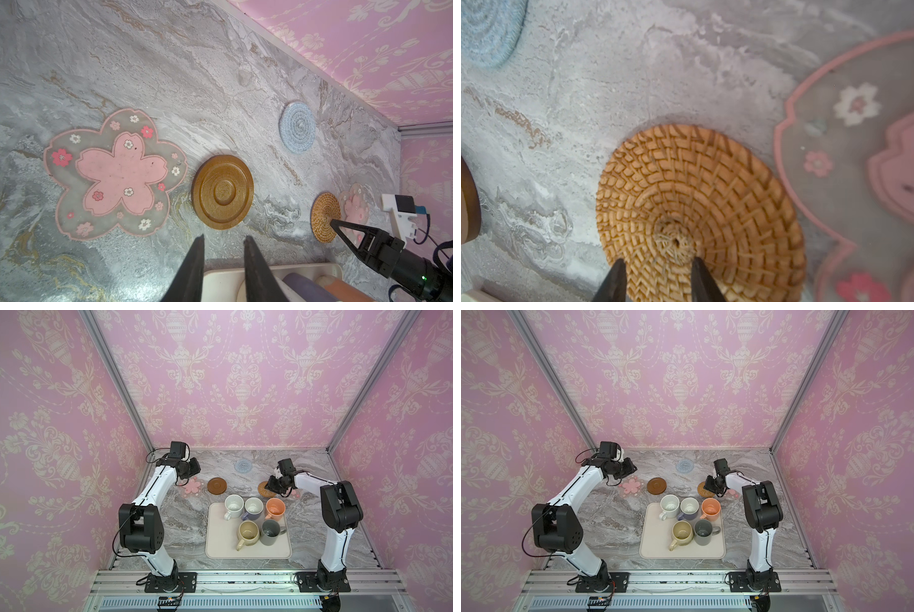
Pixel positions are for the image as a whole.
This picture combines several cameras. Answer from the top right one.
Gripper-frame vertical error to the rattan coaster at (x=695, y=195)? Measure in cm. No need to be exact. 3 centimeters up
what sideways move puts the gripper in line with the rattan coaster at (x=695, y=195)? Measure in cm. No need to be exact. 2 centimeters right
